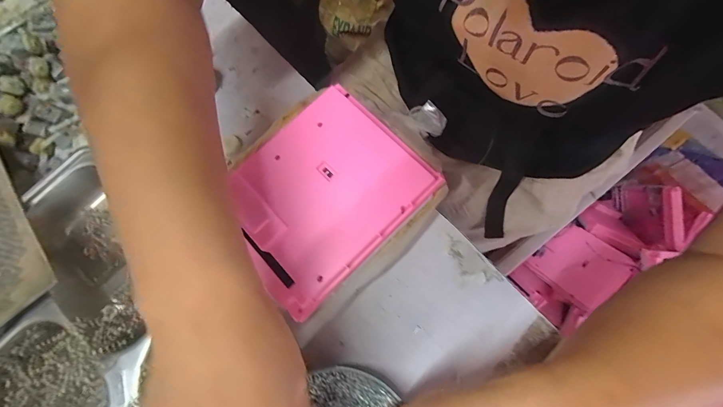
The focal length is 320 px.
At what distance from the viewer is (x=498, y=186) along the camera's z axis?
1.216 ft

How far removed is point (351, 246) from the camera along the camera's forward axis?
0.240 metres

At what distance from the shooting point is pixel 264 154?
264 millimetres

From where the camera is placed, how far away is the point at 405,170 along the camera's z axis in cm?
25.6

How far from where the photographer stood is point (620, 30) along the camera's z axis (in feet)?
0.535

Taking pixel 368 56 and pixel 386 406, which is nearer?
pixel 386 406

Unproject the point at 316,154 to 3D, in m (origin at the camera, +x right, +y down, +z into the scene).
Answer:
(-0.037, -0.039, 0.260)

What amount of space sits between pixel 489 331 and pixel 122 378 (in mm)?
292

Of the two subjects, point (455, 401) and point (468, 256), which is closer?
point (455, 401)

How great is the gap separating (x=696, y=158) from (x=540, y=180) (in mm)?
563

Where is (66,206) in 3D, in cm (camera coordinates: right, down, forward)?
(-27.4, 0.3, 29.7)

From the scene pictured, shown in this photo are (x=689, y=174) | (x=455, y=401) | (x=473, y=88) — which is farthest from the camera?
(x=689, y=174)

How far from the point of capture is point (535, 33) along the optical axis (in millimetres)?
185

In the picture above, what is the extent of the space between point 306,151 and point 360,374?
0.612 feet

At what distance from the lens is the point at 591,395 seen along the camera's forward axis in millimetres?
172

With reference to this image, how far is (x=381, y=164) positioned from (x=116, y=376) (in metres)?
0.257

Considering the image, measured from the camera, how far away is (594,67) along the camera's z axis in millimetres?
186

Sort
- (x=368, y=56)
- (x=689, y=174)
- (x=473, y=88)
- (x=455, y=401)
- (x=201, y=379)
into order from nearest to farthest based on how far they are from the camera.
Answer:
(x=201, y=379), (x=455, y=401), (x=473, y=88), (x=368, y=56), (x=689, y=174)

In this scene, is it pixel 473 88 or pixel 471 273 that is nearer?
pixel 471 273

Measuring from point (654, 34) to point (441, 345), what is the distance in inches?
9.81

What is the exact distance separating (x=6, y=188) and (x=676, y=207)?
999mm

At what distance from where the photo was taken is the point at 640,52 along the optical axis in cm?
17.2

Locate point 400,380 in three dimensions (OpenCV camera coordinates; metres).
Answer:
(0.033, 0.149, 0.270)
